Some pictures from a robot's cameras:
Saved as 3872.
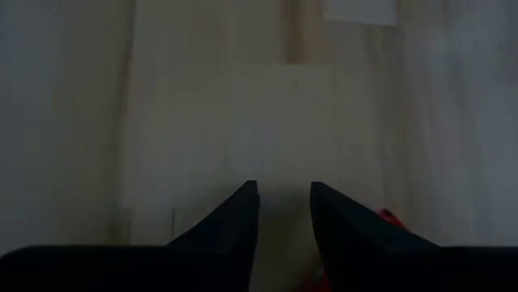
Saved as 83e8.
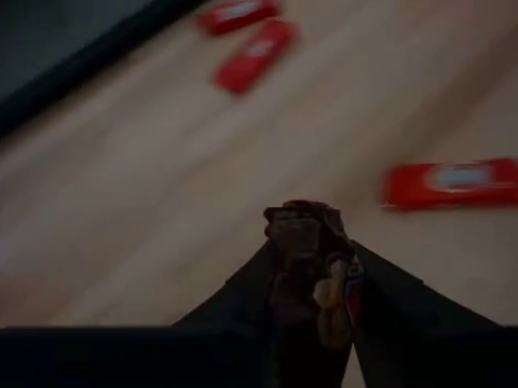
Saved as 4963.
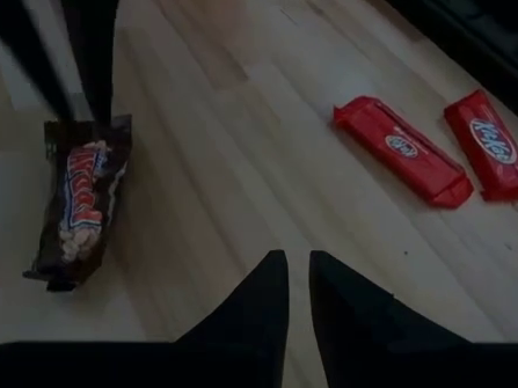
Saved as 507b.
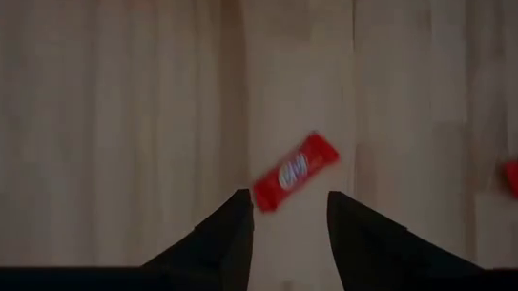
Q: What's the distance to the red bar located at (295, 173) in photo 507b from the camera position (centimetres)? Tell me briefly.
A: Estimated at 30.3 cm.
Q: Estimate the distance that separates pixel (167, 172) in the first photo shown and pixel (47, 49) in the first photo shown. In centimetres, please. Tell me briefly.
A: Roughly 7.5 cm.
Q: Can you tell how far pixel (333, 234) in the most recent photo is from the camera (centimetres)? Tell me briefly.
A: That's 9.9 cm.
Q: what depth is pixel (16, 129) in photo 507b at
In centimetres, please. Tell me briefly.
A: I'd estimate 28.3 cm.
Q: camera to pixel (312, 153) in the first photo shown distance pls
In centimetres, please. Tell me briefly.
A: Approximately 11.5 cm.
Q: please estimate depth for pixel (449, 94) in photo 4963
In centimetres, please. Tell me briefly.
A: Approximately 26.4 cm.
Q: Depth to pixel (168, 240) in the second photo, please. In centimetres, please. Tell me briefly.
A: 25.0 cm, roughly.
